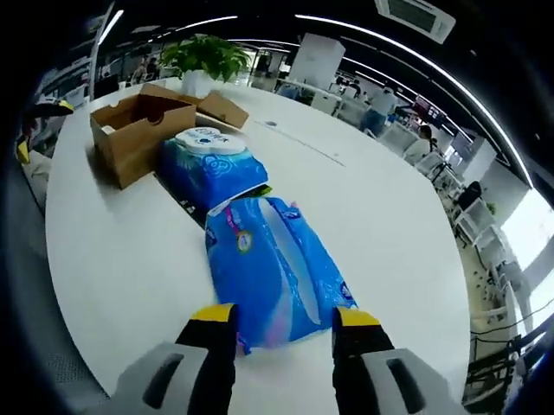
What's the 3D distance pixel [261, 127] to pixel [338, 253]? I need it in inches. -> 15.4 inches
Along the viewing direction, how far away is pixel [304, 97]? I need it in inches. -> 132.0 inches
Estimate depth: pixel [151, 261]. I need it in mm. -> 146 millimetres
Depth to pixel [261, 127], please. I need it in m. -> 0.444 metres
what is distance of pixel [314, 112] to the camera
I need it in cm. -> 78.6 centimetres
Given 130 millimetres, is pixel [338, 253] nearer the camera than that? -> No
